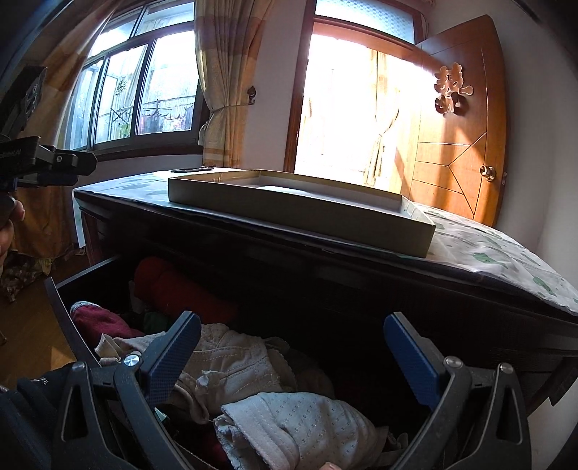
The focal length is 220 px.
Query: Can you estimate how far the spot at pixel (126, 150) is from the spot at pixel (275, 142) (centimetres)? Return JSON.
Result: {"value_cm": 100.2}
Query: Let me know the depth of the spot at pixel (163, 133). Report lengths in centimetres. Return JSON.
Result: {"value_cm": 109.9}
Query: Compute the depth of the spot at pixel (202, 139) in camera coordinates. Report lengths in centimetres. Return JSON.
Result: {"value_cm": 103.3}
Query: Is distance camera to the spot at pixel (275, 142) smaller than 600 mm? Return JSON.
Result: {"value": false}
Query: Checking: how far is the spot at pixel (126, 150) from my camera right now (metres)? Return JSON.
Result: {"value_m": 1.063}
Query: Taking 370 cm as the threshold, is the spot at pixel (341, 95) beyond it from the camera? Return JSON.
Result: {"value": false}
